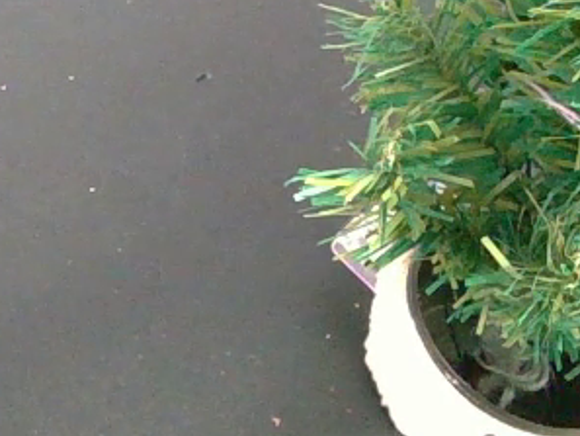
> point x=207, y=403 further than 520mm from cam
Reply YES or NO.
NO
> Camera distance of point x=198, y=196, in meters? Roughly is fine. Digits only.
0.38
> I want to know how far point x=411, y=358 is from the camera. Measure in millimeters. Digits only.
290
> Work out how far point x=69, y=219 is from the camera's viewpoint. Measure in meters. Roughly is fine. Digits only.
0.35
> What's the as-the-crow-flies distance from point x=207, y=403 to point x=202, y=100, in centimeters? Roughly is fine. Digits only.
17
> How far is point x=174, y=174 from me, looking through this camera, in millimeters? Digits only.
381
